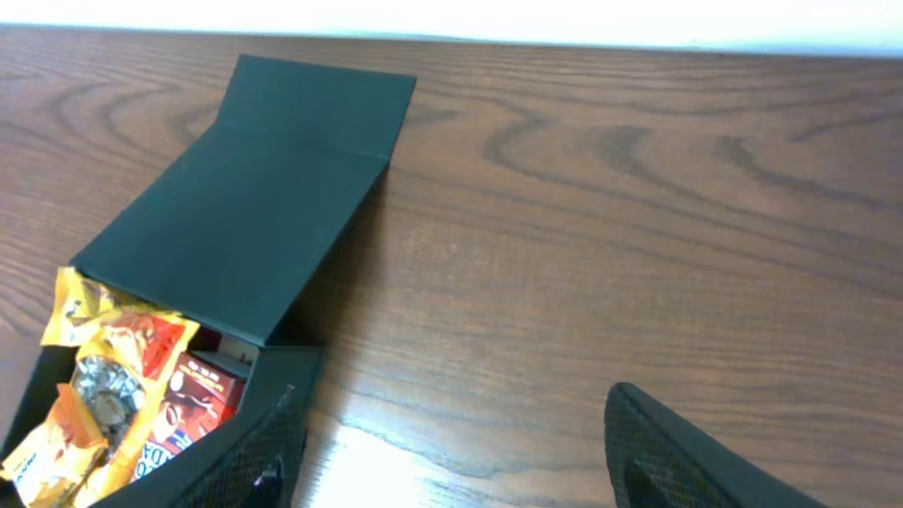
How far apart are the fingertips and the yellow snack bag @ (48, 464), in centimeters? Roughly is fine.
37cm
